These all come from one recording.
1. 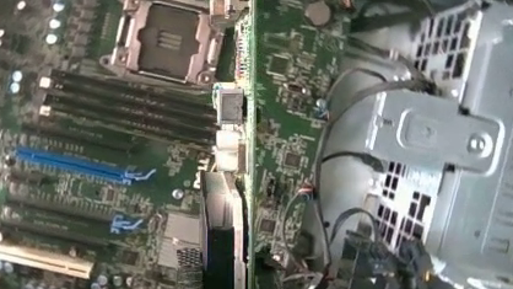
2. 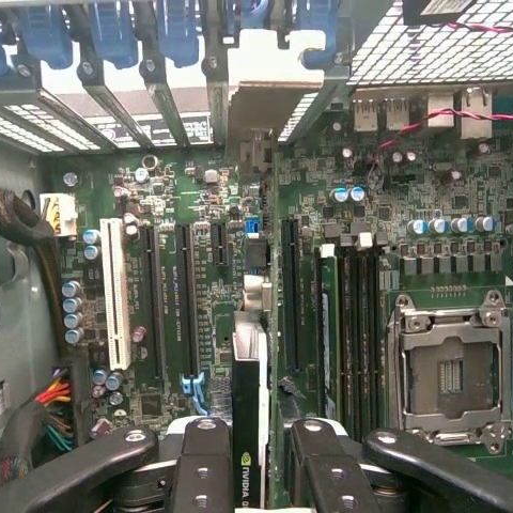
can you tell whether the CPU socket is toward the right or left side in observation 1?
left
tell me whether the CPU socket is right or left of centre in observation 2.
right
